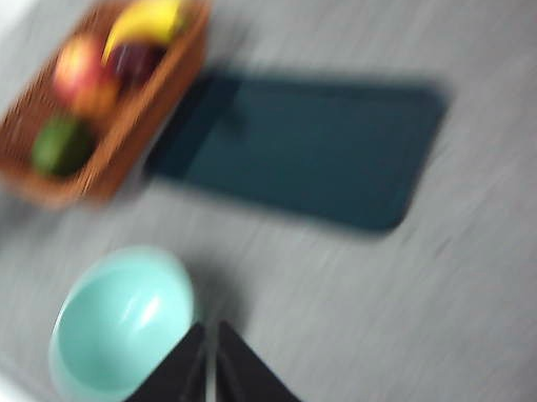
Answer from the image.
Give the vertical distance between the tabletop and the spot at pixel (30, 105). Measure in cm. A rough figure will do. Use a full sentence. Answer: Relative to the tabletop, the height of the spot at pixel (30, 105) is 5 centimeters.
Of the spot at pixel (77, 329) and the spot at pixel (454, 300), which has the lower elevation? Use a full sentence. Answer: Of the spot at pixel (77, 329) and the spot at pixel (454, 300), the spot at pixel (454, 300) is lower.
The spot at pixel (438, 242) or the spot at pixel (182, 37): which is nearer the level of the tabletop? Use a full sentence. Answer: The one that's lower is the spot at pixel (438, 242).
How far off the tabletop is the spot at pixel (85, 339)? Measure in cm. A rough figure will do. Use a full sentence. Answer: Measured up from the tabletop, the spot at pixel (85, 339) is at 3 centimeters.
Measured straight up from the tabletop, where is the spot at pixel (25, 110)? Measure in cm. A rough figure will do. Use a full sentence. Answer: The spot at pixel (25, 110) is 5 centimeters above the tabletop.
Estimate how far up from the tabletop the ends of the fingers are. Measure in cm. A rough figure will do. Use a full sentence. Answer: To bring its tips level with the tabletop, the hand must descend 23 centimeters.
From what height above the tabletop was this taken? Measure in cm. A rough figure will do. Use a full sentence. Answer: The camera is 35 centimeters above the tabletop.
